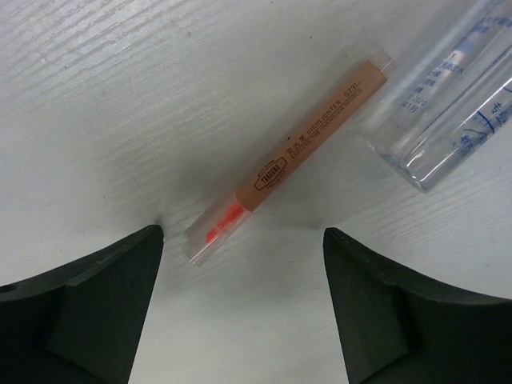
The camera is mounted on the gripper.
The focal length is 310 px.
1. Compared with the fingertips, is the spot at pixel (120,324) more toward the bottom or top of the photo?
bottom
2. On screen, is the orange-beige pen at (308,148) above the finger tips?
yes
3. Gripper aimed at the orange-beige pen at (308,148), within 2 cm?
no
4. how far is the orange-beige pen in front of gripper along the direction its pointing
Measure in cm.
1.6 cm
